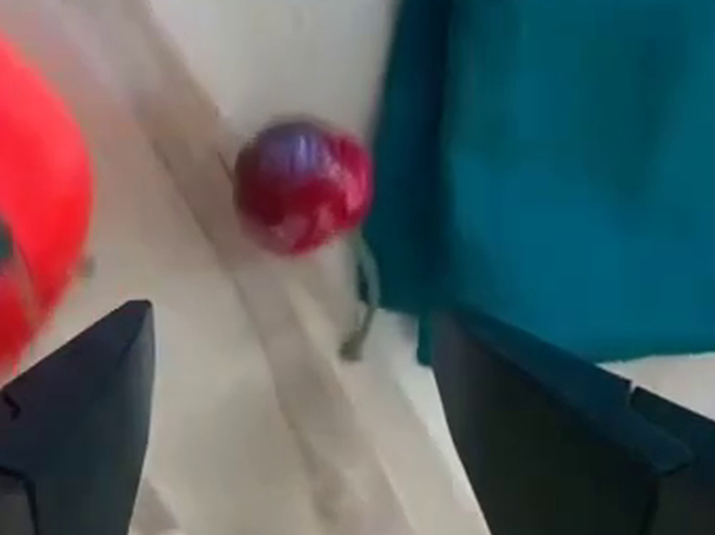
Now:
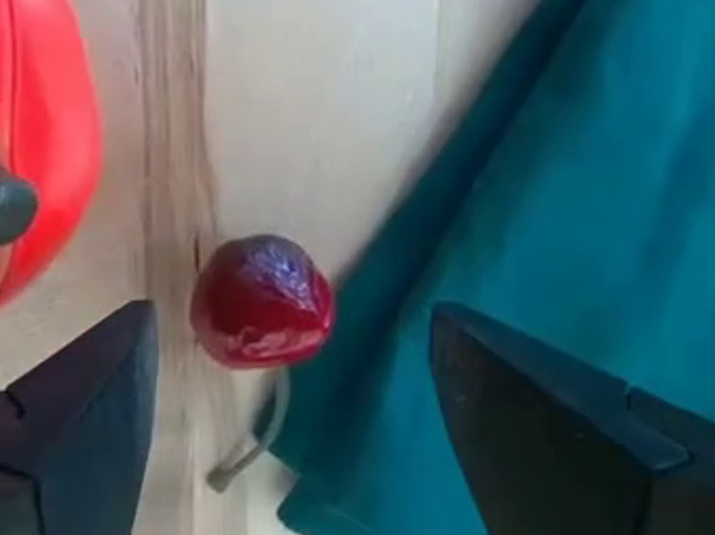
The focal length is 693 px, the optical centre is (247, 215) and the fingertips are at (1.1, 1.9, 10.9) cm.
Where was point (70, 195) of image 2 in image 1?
[72, 176]
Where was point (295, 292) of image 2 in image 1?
[323, 169]
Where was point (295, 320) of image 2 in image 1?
[331, 191]
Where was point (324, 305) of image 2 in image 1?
[355, 166]
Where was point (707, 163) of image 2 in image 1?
out of view
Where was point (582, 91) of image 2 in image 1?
out of view
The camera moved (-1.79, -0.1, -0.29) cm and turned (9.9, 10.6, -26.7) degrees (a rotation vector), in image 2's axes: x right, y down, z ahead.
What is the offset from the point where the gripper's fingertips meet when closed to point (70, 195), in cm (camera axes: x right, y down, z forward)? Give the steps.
In image 1: (72, 176)
Lens distortion: small
With the camera's turn undone = (72, 176) rotated by (-9.9, -10.6, 26.7) degrees = (-56, 184)
Shift in x = -56 - 70 = -126 px
Pixels from centre = -56 - 247 = -303 px
Depth = (focal length * move right - pixels from centre * move ahead) / shift = (693 * (-1.79) - (-303) * (-0.29)) / (-126) = (-1240.47 - 87.87) / (-126) = -1328.34 / (-126) = 10.5 cm
Right of the camera = (x - centre x) * depth / focal length = (70 - 247) * 10.5 / 693 = -2.7 cm
Down from the camera = (y - centre y) * depth / focal length = (195 - 215) * 10.5 / 693 = -0.3 cm
From the fingertips = (right, down, depth) - fingertips = (-2.7, -0.3, 10.5) - (1.1, 1.9, 10.9) = (-3.8, -2.2, -0.4) cm
If I closed now, would that point be between the fingertips? no
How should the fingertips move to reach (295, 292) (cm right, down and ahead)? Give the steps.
In image 1: (323, 169)
Lens distortion: small
With the camera's turn undone = (323, 169) rotated by (-9.9, -10.6, 26.7) degrees = (184, 295)
Shift in x = 184 - 295 = -111 px
Pixels from centre = 184 - 247 = -63 px
Depth = (focal length * move right - pixels from centre * move ahead) / shift = (693 * (-1.79) - (-63) * (-0.29)) / (-111) = (-1240.47 - 18.27) / (-111) = -1258.74 / (-111) = 11.3 cm
Right of the camera = (x - centre x) * depth / focal length = (295 - 247) * 11.3 / 693 = 0.8 cm
Down from the camera = (y - centre y) * depth / focal length = (292 - 215) * 11.3 / 693 = 1.3 cm
From the fingertips = (right, down, depth) - fingertips = (0.8, 1.3, 11.3) - (1.1, 1.9, 10.9) = (-0.3, -0.6, 0.4) cm
If I closed now, would that point be between the fingertips? maybe
